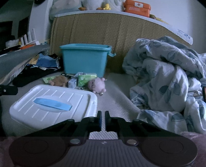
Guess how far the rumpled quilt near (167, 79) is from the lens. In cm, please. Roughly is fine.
about 24 centimetres
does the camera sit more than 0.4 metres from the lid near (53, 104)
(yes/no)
no
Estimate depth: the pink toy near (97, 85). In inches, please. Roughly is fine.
about 13 inches
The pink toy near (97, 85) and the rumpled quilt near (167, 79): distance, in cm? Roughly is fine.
about 23 centimetres
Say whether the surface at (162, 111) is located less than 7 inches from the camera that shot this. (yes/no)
no
